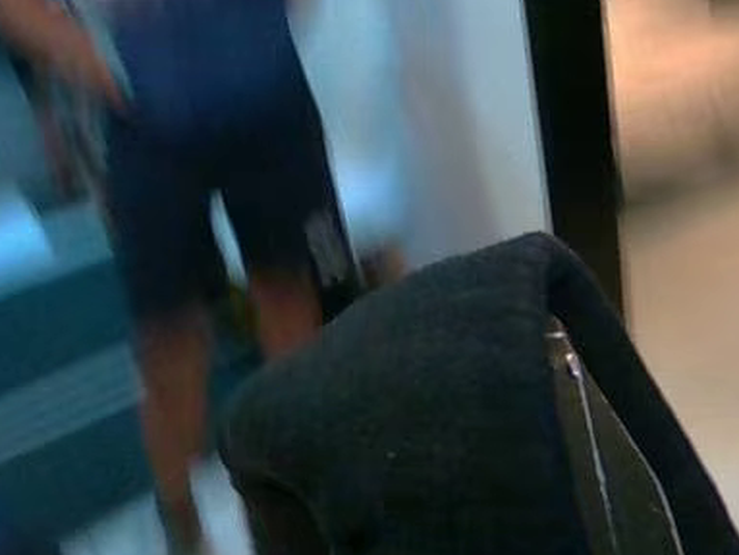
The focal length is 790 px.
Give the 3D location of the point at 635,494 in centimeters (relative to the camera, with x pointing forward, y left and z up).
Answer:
(7.0, -2.4, -1.9)

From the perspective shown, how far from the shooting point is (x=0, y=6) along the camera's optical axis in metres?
1.03

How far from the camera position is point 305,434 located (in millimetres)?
80

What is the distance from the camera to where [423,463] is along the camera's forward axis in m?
0.07

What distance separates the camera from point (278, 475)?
8.3 cm

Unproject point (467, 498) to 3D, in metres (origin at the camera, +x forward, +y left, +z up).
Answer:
(0.067, -0.008, -0.018)

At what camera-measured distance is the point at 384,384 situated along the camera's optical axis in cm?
7.9

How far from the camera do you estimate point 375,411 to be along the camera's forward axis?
3.00 inches

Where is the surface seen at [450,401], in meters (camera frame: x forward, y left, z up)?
(0.073, -0.007, -0.011)

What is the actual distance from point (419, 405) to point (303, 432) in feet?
0.04

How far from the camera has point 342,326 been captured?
3.76 inches

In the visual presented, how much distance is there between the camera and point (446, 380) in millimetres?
75

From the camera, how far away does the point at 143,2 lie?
1.01 metres
